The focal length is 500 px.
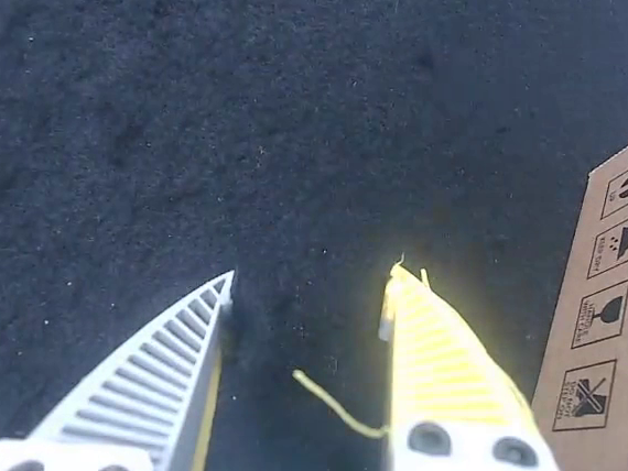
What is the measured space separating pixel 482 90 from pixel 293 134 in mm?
101

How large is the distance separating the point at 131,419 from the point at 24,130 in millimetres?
136

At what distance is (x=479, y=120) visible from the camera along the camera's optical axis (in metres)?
0.235

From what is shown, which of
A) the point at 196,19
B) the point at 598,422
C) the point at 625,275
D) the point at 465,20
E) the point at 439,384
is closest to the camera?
the point at 439,384

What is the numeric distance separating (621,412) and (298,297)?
3.99 inches

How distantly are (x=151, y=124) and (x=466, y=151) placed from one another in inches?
5.35

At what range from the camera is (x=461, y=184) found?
0.218m

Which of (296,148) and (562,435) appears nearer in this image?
(562,435)

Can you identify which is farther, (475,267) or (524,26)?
(524,26)

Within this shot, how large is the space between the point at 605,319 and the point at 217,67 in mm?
176

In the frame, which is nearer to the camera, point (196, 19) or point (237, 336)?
point (237, 336)

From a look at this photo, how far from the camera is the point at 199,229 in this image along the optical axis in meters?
0.179

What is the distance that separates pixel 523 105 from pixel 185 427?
8.82 inches

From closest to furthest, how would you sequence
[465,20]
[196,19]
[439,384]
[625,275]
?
[439,384] → [625,275] → [196,19] → [465,20]

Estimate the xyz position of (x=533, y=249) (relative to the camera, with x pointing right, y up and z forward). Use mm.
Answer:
(92, -6, 214)

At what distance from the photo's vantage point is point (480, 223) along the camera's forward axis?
0.697 ft

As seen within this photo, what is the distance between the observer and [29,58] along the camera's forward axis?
0.618 ft

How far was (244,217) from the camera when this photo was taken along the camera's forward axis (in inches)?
7.31

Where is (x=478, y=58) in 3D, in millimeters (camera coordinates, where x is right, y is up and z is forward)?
(82, 88, 251)

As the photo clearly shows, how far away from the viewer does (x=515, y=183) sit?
226mm

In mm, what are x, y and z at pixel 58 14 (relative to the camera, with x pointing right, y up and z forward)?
(-105, 91, 200)

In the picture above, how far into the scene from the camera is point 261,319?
172 mm

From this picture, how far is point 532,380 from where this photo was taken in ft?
0.623
